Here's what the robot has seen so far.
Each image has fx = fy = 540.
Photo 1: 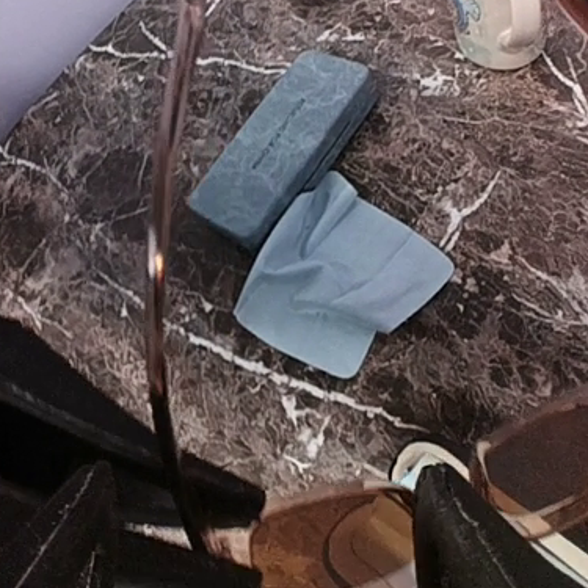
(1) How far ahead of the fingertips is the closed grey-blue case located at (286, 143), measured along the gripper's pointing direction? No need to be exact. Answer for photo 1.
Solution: Approximately 12 inches
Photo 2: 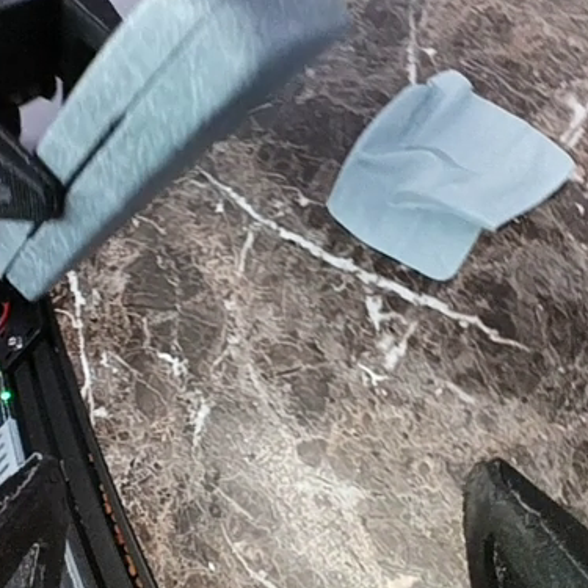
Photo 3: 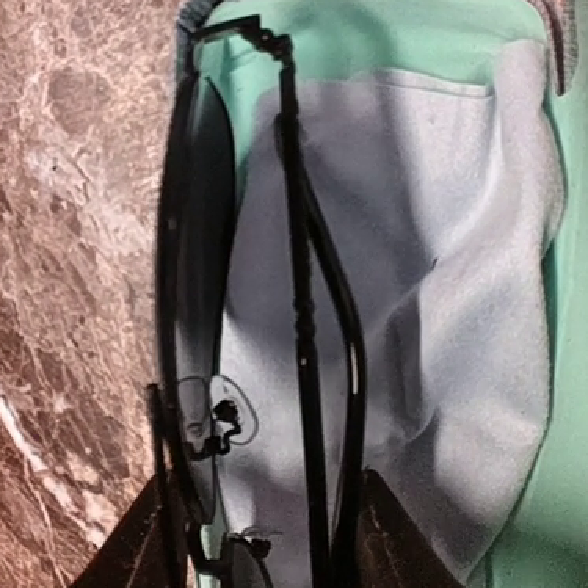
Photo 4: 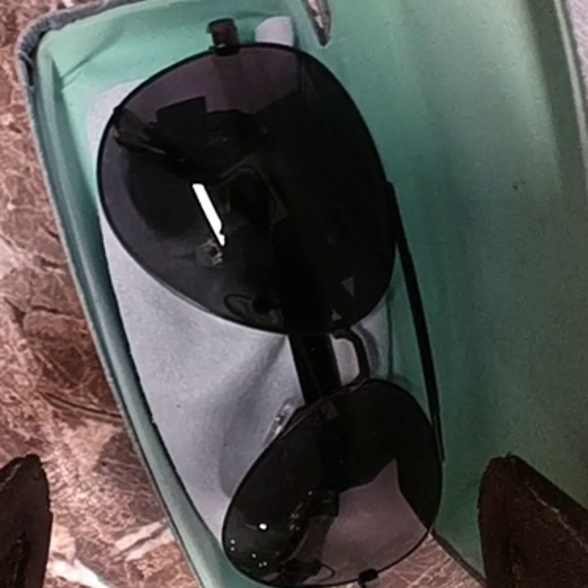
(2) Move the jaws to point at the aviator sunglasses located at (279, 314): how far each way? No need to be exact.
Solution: Right 0 inches and up 1 inch
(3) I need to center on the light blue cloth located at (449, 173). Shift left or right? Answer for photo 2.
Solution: Right
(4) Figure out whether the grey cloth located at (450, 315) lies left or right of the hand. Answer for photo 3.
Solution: Right
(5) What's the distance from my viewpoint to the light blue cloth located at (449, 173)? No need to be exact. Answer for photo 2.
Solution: Approximately 11 inches
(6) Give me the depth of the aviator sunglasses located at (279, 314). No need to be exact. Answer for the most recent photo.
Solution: Approximately 4 inches
